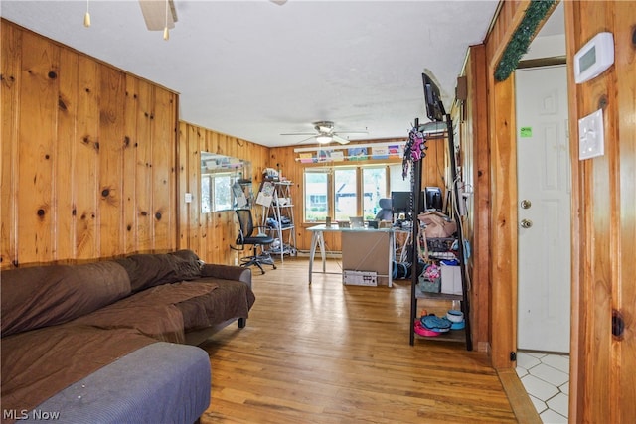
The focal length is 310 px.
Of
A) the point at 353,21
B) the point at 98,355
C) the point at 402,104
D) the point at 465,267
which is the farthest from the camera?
the point at 402,104

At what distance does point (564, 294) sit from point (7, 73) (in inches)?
156

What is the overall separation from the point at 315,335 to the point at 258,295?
4.49 ft

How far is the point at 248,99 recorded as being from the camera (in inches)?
140

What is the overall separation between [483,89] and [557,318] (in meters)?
1.72

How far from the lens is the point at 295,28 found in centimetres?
206

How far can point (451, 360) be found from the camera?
2.21 metres

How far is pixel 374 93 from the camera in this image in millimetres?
3455

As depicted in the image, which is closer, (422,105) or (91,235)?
(91,235)

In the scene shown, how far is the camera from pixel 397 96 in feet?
11.8

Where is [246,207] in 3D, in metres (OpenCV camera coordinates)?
(-1.36, -0.10, 5.96)

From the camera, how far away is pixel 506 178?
6.65 feet

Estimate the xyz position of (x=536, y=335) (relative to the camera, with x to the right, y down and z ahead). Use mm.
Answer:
(1586, 896, 2258)

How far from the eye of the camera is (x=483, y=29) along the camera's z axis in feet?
6.97

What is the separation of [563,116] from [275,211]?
16.8ft

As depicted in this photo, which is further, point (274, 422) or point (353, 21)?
point (353, 21)

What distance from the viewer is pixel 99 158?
2506 millimetres

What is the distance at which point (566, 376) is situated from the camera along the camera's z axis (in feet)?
6.45

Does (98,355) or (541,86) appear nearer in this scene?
(98,355)

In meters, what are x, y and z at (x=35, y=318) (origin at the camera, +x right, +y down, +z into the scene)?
(-1.60, 0.60, 1.76)

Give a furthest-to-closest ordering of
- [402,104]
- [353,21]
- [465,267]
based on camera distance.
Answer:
[402,104] > [465,267] > [353,21]

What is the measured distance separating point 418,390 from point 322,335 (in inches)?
39.2

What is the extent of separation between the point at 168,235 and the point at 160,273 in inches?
25.6
